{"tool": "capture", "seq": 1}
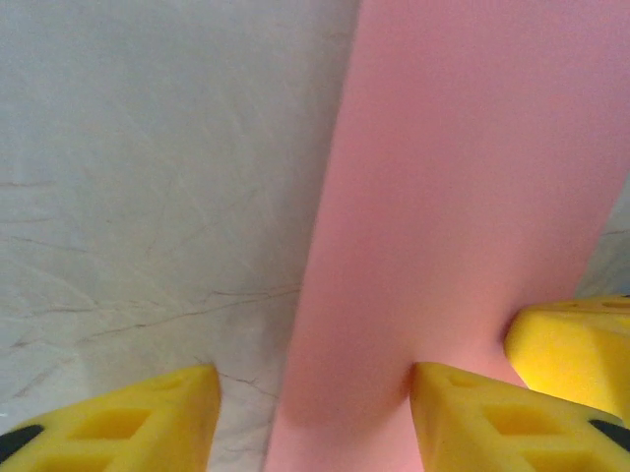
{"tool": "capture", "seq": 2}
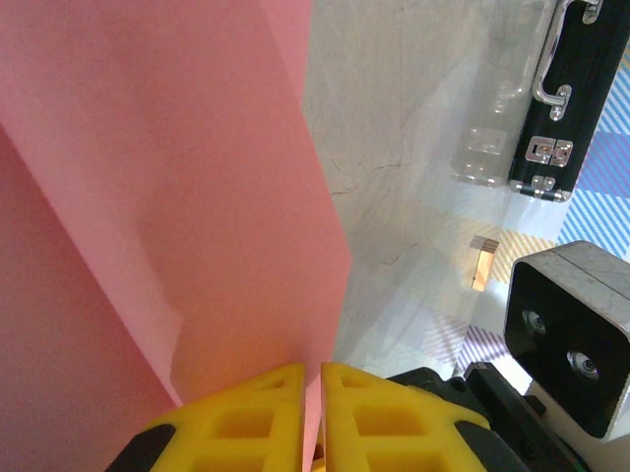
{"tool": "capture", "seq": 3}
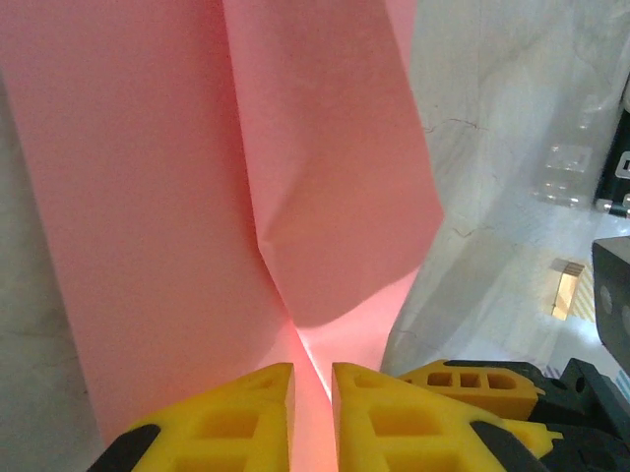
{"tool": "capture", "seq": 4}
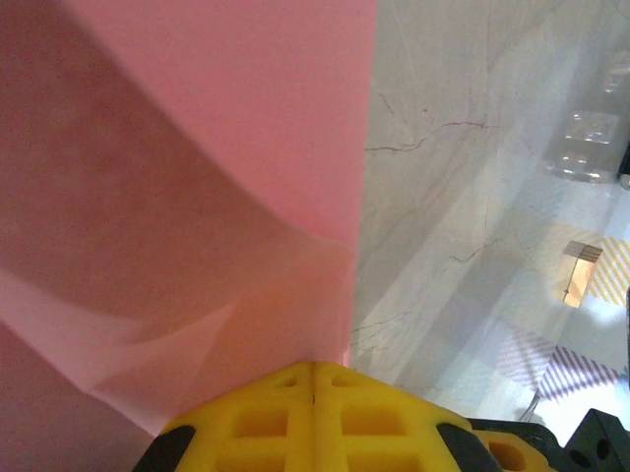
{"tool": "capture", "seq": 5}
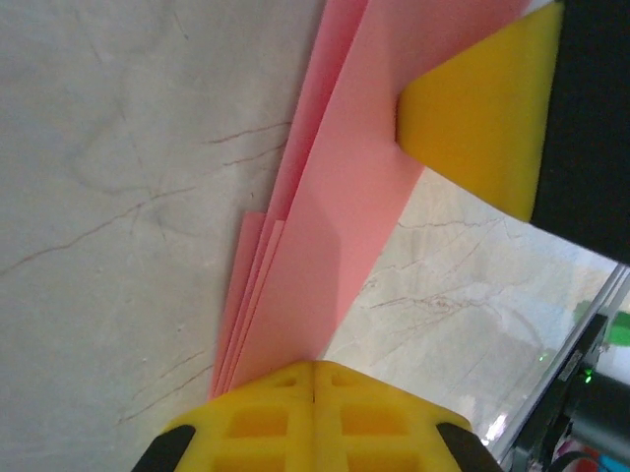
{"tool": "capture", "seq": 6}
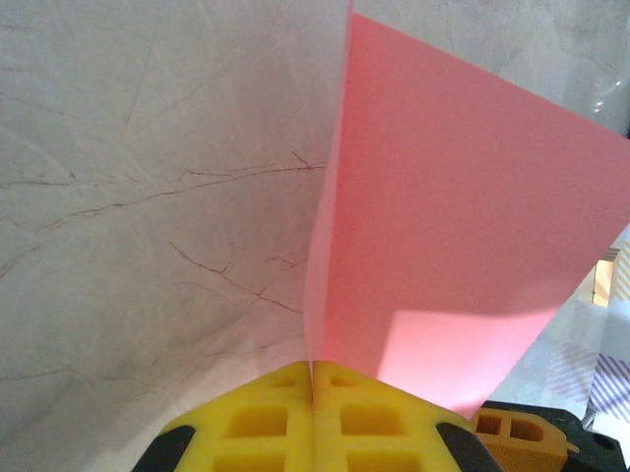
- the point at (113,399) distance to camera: 0.087 m
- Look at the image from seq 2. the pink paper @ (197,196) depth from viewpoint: 0.078 m
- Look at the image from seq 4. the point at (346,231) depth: 0.085 m
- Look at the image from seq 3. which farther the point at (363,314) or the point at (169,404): the point at (363,314)
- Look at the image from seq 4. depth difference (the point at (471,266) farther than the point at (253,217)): 0.090 m
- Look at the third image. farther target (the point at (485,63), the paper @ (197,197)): the point at (485,63)
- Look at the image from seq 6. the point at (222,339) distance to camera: 0.104 m
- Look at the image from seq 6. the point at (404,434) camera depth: 0.063 m
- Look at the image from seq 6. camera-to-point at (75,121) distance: 0.073 m
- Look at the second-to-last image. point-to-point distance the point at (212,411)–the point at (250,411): 0.007 m
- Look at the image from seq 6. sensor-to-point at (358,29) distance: 0.117 m
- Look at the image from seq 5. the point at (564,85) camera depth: 0.059 m
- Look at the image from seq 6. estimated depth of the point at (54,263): 0.075 m
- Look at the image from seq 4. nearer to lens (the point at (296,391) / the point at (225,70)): the point at (225,70)
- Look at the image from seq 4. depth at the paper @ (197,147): 0.054 m
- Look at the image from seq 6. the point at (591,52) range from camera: 0.276 m
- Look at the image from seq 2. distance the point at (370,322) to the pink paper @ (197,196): 0.135 m
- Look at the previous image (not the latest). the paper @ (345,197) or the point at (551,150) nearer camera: the point at (551,150)
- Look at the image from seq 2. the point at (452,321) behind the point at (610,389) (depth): 0.326 m
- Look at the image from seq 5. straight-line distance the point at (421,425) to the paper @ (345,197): 0.048 m
